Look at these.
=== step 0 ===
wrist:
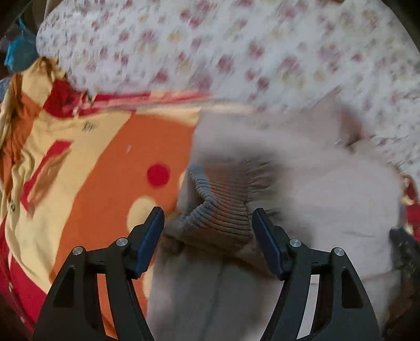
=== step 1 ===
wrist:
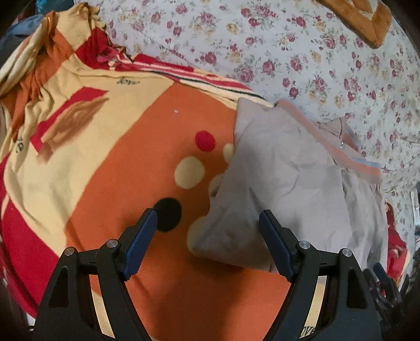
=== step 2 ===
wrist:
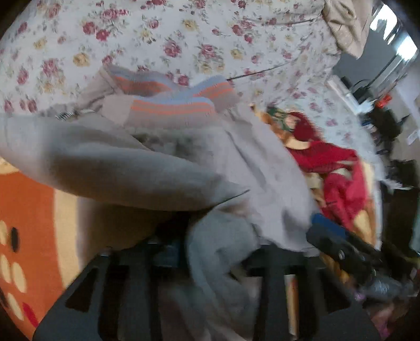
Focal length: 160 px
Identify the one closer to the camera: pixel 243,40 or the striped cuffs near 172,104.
the striped cuffs near 172,104
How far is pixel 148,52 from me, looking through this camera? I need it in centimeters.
18.1 centimeters
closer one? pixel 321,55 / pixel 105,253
pixel 105,253
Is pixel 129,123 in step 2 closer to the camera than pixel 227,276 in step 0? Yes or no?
no
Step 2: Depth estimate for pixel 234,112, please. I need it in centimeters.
20.6 centimeters
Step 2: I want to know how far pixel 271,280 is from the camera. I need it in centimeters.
5.3 centimeters
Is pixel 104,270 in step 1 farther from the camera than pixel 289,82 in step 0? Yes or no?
no
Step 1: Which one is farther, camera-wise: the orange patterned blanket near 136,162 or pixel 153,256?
the orange patterned blanket near 136,162
